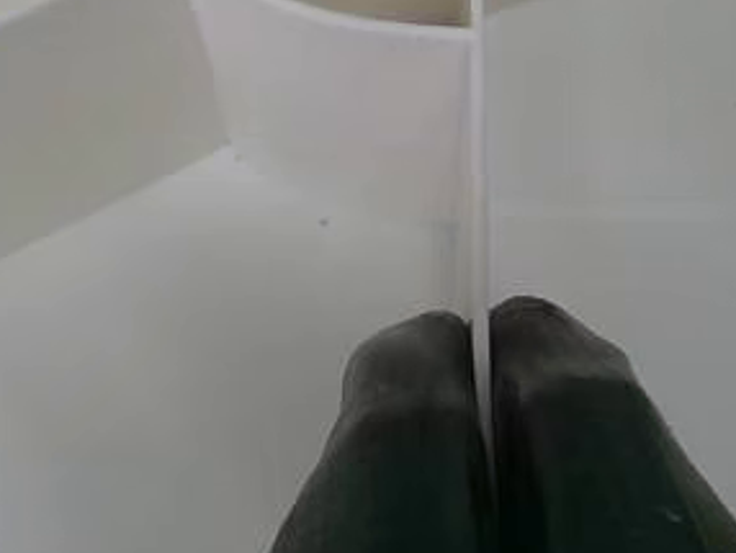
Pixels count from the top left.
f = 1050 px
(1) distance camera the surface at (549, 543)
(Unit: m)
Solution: about 0.061 metres
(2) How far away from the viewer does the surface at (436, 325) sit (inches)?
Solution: about 3.7 inches
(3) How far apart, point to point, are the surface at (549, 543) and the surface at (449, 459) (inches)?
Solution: about 0.3 inches
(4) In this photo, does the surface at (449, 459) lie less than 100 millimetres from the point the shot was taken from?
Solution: yep
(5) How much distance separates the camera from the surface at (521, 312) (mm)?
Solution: about 90 millimetres
